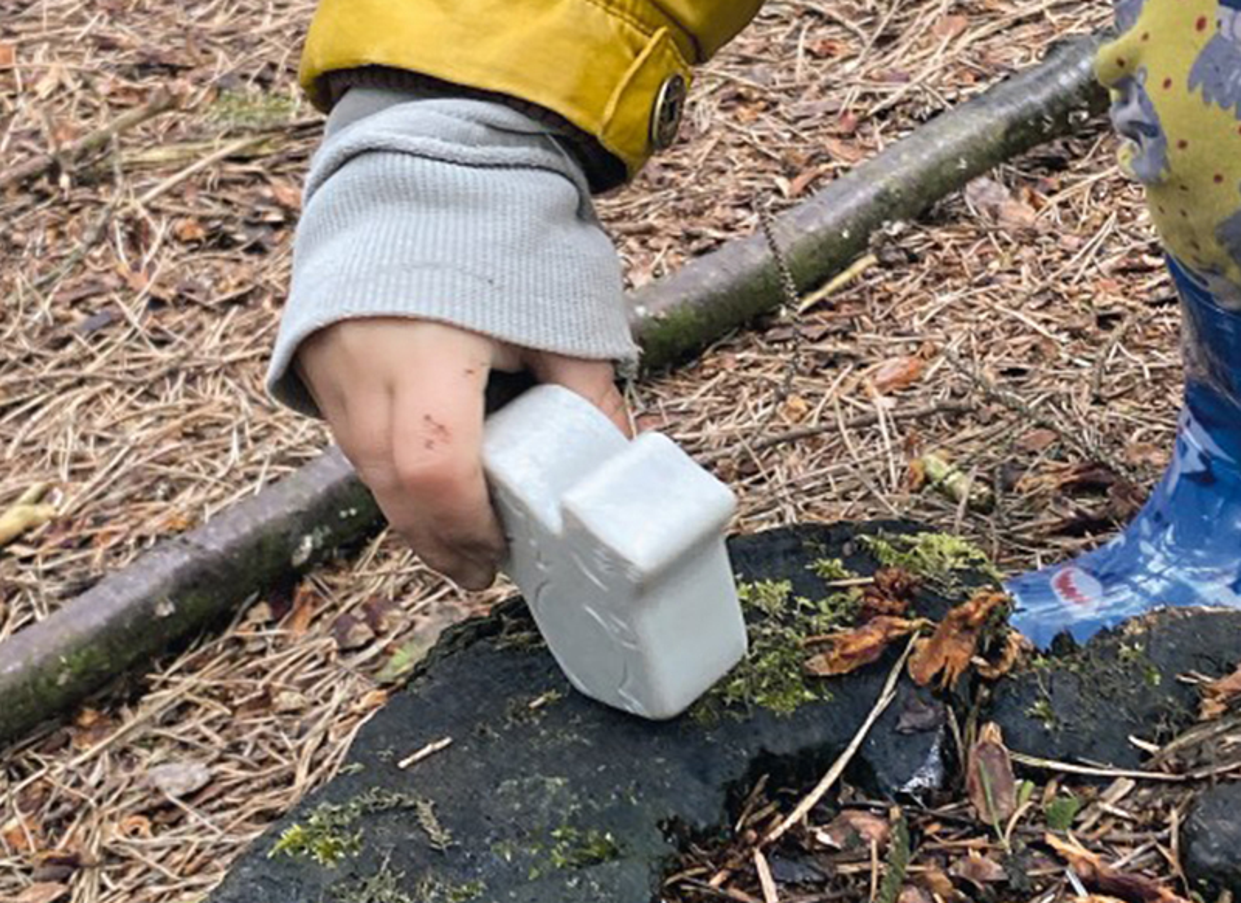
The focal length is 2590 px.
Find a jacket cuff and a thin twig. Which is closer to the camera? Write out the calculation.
Jacket cuff: pixel (452, 238), depth ≈ 56.7 cm
Thin twig: pixel (847, 424), depth ≈ 86.3 cm
Compare the depths: 56.7 < 86.3
Answer: jacket cuff
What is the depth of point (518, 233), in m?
0.58
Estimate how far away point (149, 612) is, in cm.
81.9
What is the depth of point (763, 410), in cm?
89.2
